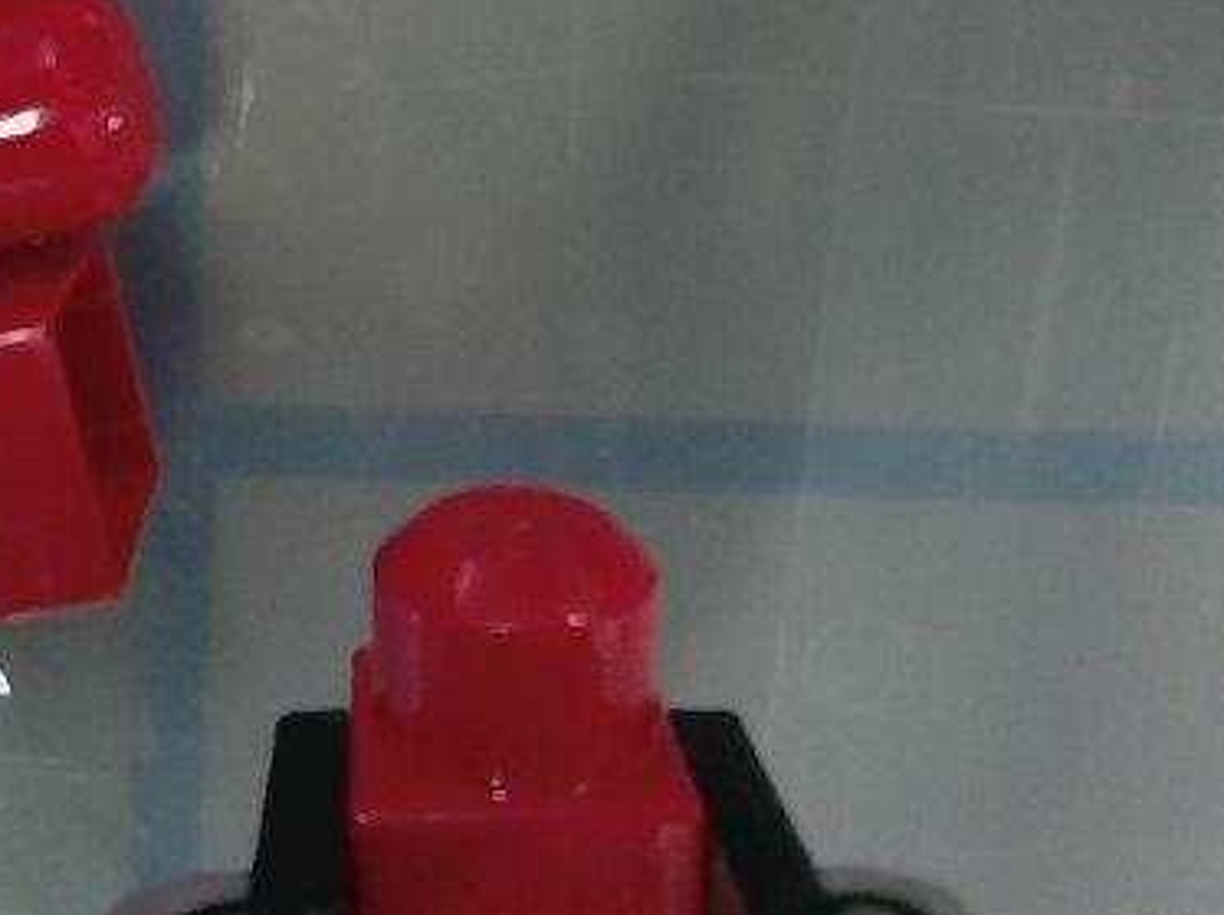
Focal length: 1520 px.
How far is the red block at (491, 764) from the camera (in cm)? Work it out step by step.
Physical span ≈ 3.0 cm
Edges: (352, 764), (684, 764)
Span in pixels = 684 − 352 = 332 px
Distance from the camera = focal length × physical span ÷ span in pixels = 1520 × 3.0 ÷ 332 = 13.7 cm
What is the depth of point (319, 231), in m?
0.183
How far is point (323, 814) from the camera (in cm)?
13.6
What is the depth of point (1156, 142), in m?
0.184
